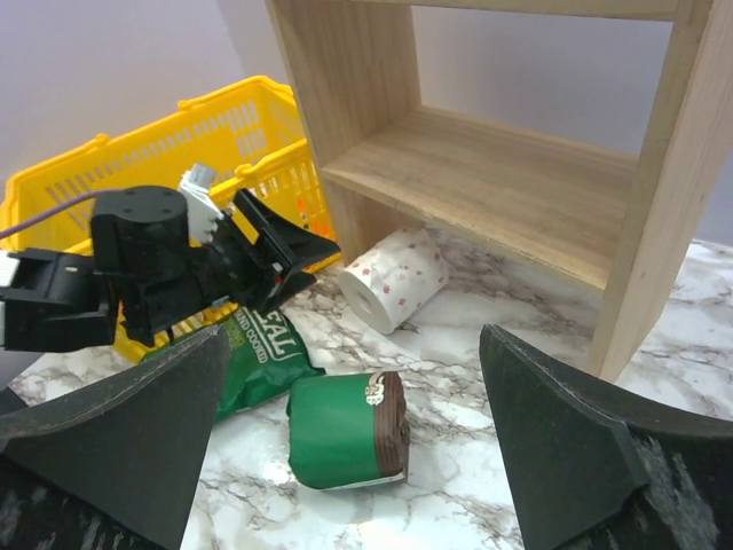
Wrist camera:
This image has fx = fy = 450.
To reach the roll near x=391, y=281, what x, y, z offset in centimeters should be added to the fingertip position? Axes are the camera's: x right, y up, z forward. (3.3, 1.5, 42.7)
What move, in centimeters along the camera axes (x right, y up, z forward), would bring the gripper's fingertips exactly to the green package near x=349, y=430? (-1.3, -13.0, 29.2)
